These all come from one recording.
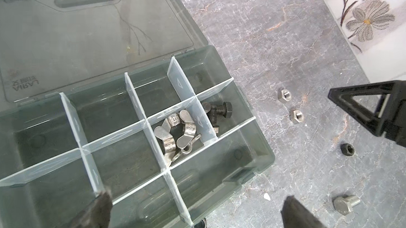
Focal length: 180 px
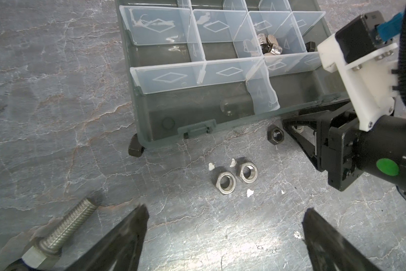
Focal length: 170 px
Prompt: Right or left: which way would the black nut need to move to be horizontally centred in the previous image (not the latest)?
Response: left

